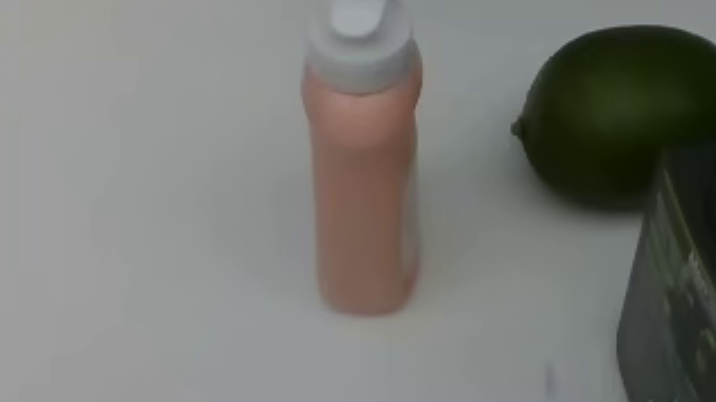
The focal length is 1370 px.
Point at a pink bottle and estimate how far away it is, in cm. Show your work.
Pixel: (364, 181)
Edges: (310, 152), (416, 152)
Apparent size = 416 - 310 = 106 px
True size ~ 3.0 cm
Distance = focal length * true size / apparent size = 1370 * 3.0 / 106 = 38.8 cm
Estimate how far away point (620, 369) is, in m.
0.420
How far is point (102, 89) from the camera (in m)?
0.496
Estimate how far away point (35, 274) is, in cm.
44.5
